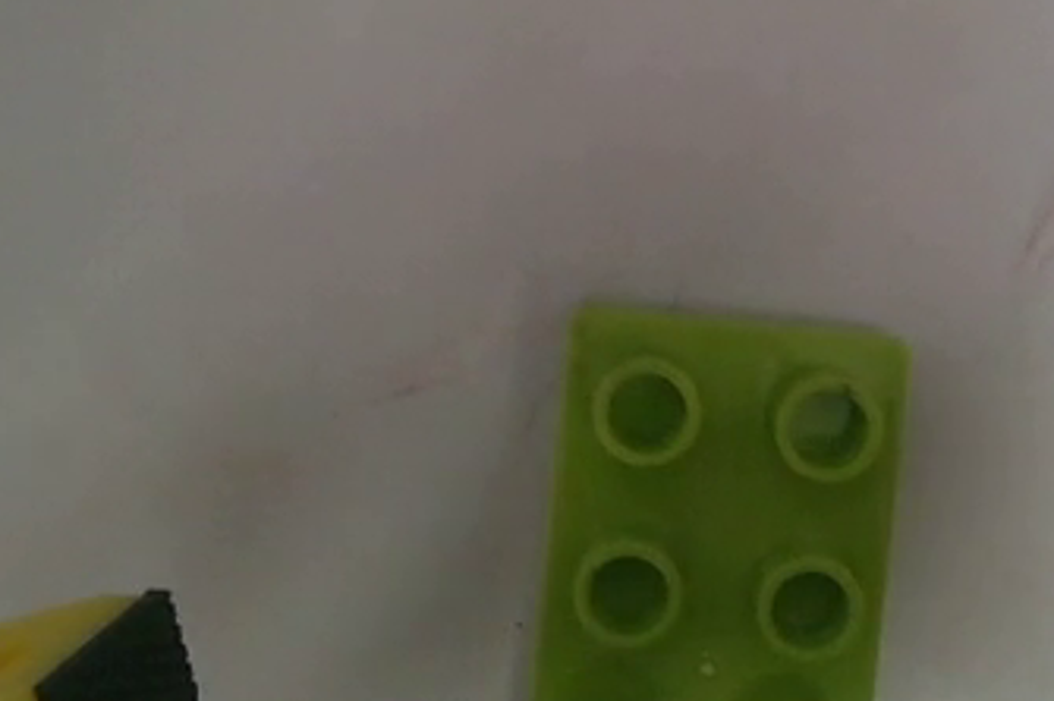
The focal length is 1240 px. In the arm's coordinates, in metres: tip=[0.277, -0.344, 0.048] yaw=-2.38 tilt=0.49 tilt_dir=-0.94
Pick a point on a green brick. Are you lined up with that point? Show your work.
Green brick: at (731, 447)
Where the gripper would land: (695, 590)
Gap right in the picture ~ 0.004 m
Gap up in the picture ~ 0.013 m
Picture right, in the arm's axes = (cos(yaw), sin(yaw)) = (cos(-2.38), sin(-2.38)) = (-0.724, -0.690)
Picture up, in the arm's axes = (-sin(yaw), cos(yaw)) = (0.690, -0.724)
Move = gap right * picture right + gap up * picture up = 0.004 * (-0.724, -0.690) + 0.013 * (0.690, -0.724) = (0.006, -0.012) m
Goal = tip + move = (0.277, -0.344) + (0.006, -0.012) = (0.283, -0.356) m
Length of the move = sqrt(0.006**2 + (-0.012)**2) = 0.013 m
Lined up (within 0.02 m)? 0.013 < 0.02, so yes
